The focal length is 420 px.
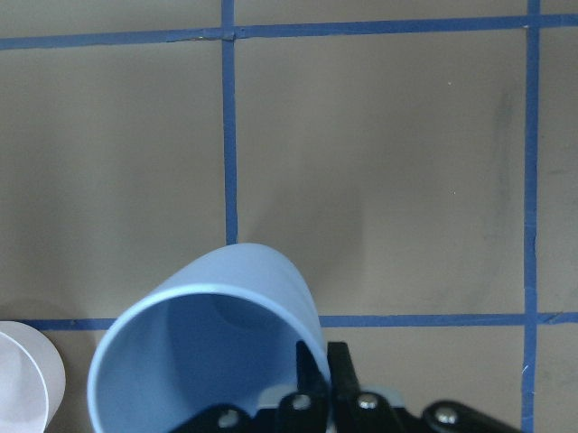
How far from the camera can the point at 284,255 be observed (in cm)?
35.2

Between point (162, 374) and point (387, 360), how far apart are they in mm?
232

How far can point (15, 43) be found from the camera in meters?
0.351

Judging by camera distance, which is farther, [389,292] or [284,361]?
[389,292]

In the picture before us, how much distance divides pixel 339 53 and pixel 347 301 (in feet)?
0.669

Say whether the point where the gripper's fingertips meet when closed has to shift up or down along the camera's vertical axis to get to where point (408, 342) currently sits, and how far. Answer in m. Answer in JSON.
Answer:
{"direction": "down", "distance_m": 0.048}

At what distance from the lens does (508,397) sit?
0.352 m

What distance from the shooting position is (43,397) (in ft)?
1.184

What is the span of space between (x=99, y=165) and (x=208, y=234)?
108mm

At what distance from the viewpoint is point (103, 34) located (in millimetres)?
347

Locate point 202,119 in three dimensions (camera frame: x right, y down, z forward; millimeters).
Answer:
(-73, -81, 348)

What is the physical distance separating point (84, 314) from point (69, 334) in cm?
2.2

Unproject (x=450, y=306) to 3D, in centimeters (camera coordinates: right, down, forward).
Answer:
(13.2, 7.5, 34.9)

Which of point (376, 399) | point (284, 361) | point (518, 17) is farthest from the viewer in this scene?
point (518, 17)

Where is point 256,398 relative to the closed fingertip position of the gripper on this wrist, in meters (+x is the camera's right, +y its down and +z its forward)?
(-0.028, 0.025, 0.030)

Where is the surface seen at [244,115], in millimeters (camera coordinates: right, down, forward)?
(-38, -84, 346)

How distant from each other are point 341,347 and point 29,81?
0.352 metres

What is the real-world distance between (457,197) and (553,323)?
132 millimetres

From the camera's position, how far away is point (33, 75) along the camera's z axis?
35.2cm

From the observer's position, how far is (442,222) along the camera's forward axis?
0.345 meters

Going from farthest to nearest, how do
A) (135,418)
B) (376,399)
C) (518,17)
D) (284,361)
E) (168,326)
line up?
(518,17) → (284,361) → (168,326) → (135,418) → (376,399)

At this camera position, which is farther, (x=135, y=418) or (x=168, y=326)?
(x=168, y=326)

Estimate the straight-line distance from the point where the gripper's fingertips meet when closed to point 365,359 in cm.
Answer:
21.1

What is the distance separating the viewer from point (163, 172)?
35.2cm

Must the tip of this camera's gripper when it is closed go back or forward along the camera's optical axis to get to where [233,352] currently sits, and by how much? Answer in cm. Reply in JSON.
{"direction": "forward", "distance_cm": 5.6}

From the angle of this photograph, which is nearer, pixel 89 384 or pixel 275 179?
pixel 89 384

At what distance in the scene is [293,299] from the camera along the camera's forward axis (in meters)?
0.175
